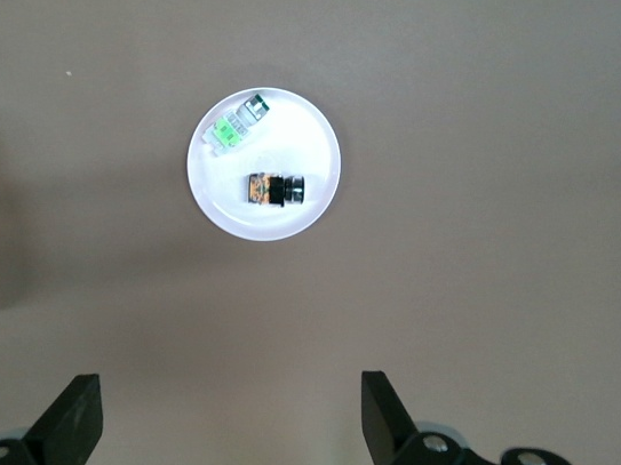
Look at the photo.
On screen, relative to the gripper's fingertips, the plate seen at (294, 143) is higher.
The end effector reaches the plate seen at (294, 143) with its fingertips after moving 6 centimeters right, 11 centimeters up and 39 centimeters forward.
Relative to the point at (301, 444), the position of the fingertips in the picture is higher.
